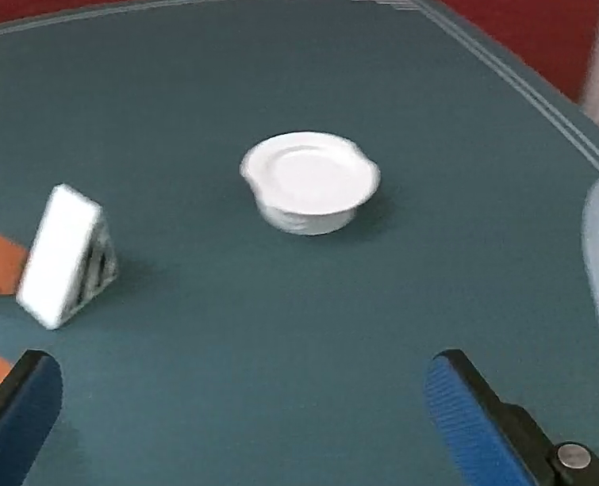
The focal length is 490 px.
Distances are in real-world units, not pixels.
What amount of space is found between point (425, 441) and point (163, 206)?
15.9cm

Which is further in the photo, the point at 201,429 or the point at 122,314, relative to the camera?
the point at 122,314

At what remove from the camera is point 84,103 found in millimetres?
303

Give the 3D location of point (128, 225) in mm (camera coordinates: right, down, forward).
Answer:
(-80, -8, 220)

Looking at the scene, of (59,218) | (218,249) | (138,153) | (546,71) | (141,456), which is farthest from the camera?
(546,71)

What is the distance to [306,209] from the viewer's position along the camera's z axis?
20.9cm

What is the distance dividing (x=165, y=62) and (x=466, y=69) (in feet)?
0.779

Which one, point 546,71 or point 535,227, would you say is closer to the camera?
point 535,227

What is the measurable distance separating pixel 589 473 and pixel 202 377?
0.432ft

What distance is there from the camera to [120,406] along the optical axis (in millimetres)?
156

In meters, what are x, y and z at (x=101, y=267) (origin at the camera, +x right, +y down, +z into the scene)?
(-0.081, 0.011, 0.191)

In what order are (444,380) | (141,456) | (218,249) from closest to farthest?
(444,380) → (141,456) → (218,249)

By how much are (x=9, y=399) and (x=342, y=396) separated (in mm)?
114

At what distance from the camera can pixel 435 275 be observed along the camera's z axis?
0.206m

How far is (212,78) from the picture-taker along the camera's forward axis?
32.9 cm

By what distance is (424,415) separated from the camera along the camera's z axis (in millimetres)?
160

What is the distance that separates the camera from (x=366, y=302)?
0.195m

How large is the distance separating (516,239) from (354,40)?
0.241 m

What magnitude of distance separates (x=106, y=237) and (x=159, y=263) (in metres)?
0.027

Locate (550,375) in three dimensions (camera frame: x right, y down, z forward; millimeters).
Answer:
(99, 53, 170)

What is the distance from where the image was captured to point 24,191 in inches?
9.18

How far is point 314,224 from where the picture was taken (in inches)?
8.49
